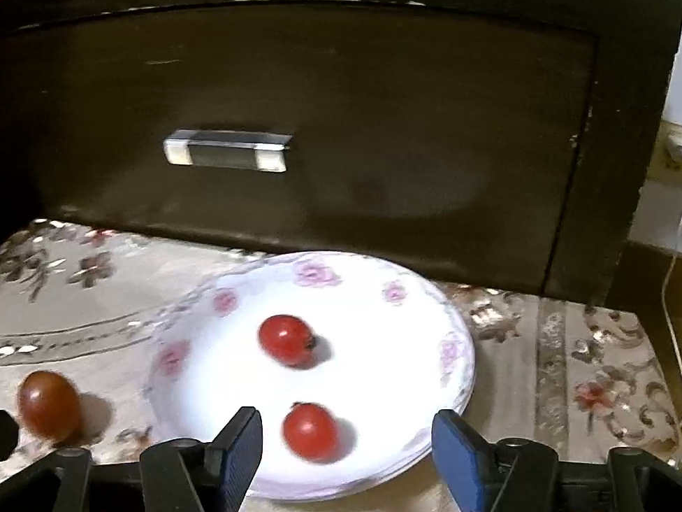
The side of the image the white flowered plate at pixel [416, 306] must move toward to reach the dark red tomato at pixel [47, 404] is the left.
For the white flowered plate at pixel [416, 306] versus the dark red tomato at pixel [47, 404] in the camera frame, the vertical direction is up.
